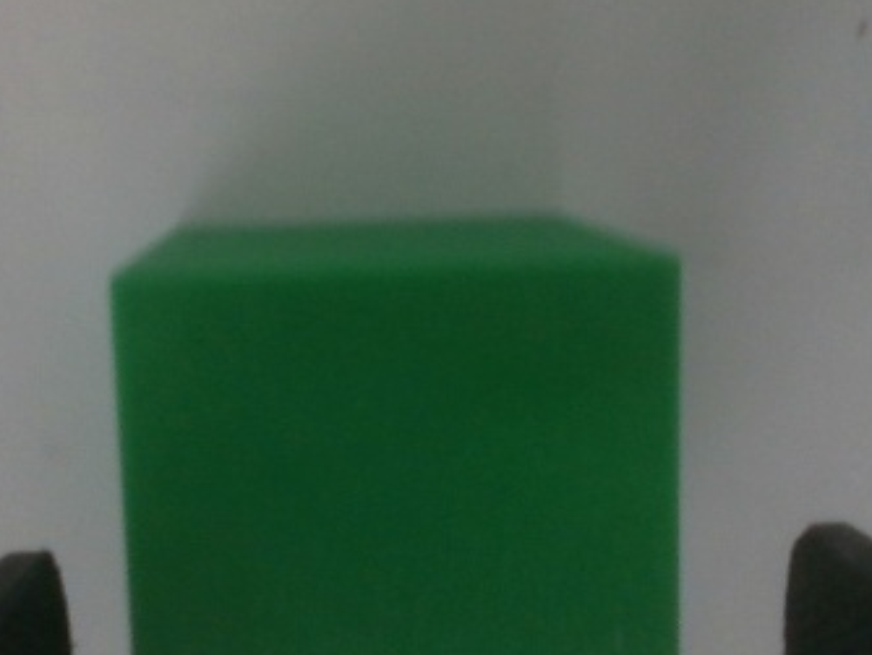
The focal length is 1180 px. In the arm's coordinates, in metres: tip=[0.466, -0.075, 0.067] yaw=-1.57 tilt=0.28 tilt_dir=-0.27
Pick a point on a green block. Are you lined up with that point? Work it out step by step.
Green block: pixel (403, 379)
Spot straight below the gripper: (449, 621)
Error right in the image ≈ -0.004 m
Error up in the image ≈ 0.026 m
Image right, in the arm's axes = (cos(yaw), sin(yaw)) = (cos(-1.57), sin(-1.57)) = (0.001, -1.000)
Image up, in the arm's axes = (-sin(yaw), cos(yaw)) = (1.000, 0.001)
Move = error right × image right + error up × image up = -0.004 × (0.001, -1.000) + 0.026 × (1.000, 0.001) = (0.026, 0.004) m
New position = tip + move = (0.466, -0.075) + (0.026, 0.004) = (0.492, -0.071) m
Length of the move = √(0.026² + 0.004²) = 0.026 m
Lined up (within 0.02 m)? 0.026 ≥ 0.02, so no
